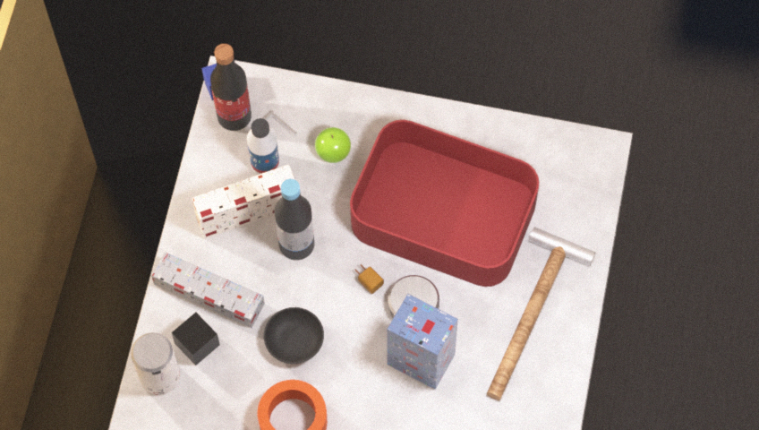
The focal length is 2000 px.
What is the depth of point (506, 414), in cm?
323.0
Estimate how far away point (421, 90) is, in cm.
415.0
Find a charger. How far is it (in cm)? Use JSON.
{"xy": [370, 279], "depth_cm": 329.7}
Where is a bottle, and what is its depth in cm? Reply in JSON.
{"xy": [230, 90], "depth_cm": 330.4}
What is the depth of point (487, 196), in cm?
338.0
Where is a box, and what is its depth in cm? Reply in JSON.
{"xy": [422, 340], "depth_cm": 310.3}
